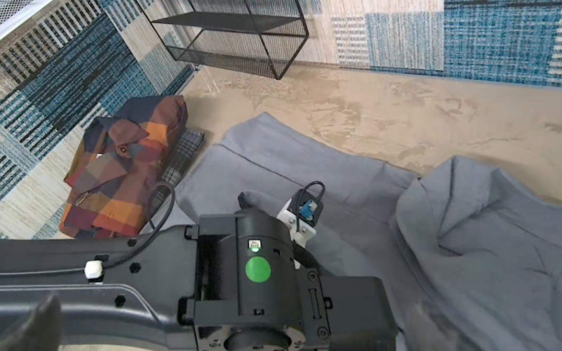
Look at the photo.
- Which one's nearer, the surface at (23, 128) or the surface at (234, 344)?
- The closer one is the surface at (234, 344).
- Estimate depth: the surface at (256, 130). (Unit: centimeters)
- Roughly 70.2 cm from the viewpoint.
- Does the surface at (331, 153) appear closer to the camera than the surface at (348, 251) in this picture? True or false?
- False.
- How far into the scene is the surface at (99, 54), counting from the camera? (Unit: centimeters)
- Maybe 75.2 cm.
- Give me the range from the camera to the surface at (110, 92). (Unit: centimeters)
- I'd estimate 80.0 cm.
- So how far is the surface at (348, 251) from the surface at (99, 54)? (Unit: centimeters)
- The distance is about 67.0 cm.
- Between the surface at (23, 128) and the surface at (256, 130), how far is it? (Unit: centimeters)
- roughly 48.5 cm
